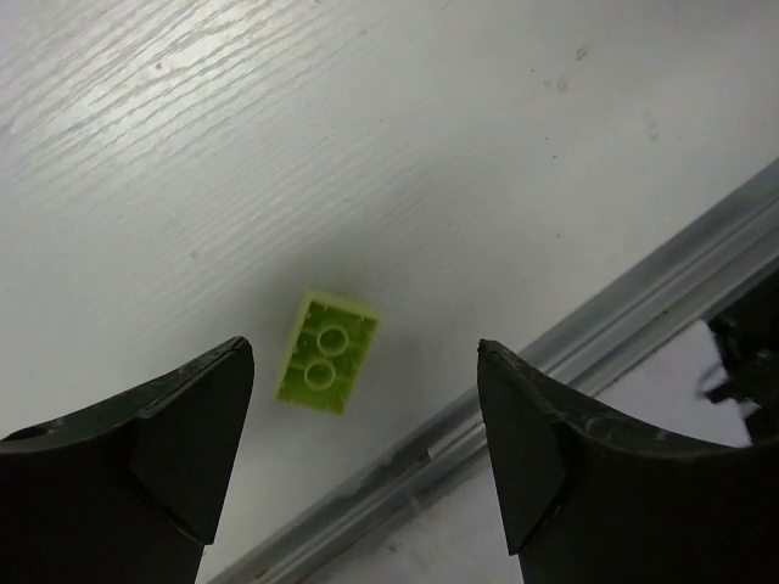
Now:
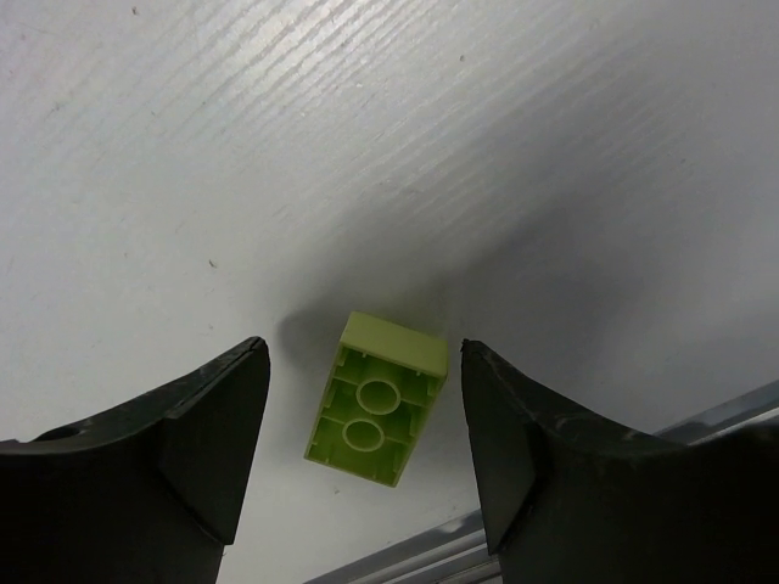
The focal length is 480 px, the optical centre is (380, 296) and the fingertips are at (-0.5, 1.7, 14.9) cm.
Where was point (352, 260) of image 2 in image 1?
[306, 248]
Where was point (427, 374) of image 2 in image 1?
[369, 318]
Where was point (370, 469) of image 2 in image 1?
[324, 403]
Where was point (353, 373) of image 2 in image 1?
[315, 324]
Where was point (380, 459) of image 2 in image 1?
[331, 394]
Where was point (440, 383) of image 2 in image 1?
[376, 325]
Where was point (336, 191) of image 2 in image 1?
[297, 199]
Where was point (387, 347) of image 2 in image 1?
[340, 301]
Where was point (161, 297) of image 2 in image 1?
[142, 281]
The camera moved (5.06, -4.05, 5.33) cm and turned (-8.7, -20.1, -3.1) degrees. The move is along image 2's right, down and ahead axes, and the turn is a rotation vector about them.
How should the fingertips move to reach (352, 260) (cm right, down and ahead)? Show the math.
Match in image 1: (306, 248)
Lens distortion: small
Corrected for the turn = (306, 248) rotated by (8.7, 20.1, 3.1) degrees = (482, 172)
Disparity in x = 482 - 352 = 130 px
Pixels from centre = 482 - 380 = 102 px
Depth = (focal length × move right - pixels from centre × move ahead) / disparity = (480 × 5.06 - 102 × 5.33) / 130 = (2428.8 - 543.66) / 130 = 1885.14 / 130 = 14.5 cm
Right of the camera = (x - centre x) × depth / focal length = (352 - 380) × 14.5 / 480 = -0.8 cm
Down from the camera = (y - centre y) × depth / focal length = (260 - 296) × 14.5 / 480 = -1.1 cm
From the fingertips = (right, down, depth) - fingertips = (-0.8, -1.1, 14.5) - (-0.5, 1.7, 14.9) = (-0.3, -2.8, -0.4) cm
Between the fingers? no
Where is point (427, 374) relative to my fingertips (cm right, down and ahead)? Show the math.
Match in image 1: (369, 318)
Lens distortion: small
Corrected for the turn = (369, 318) rotated by (8.7, 20.1, 3.1) degrees = (545, 247)
Disparity in y = 247 - 374 = -127 px
Pixels from centre = 247 - 296 = -49 px
Depth = (focal length × move down - pixels from centre × move ahead) / disparity = (480 × (-4.05) - (-49) × 5.33) / (-127) = (-1944 - (-261.17)) / (-127) = -1682.83 / (-127) = 13.3 cm
Right of the camera = (x - centre x) × depth / focal length = (427 - 380) × 13.3 / 480 = 1.3 cm
Down from the camera = (y - centre y) × depth / focal length = (374 - 296) × 13.3 / 480 = 2.2 cm
From the fingertips = (right, down, depth) - fingertips = (1.3, 2.2, 13.3) - (-0.5, 1.7, 14.9) = (1.8, 0.5, -1.6) cm
Between the fingers? maybe
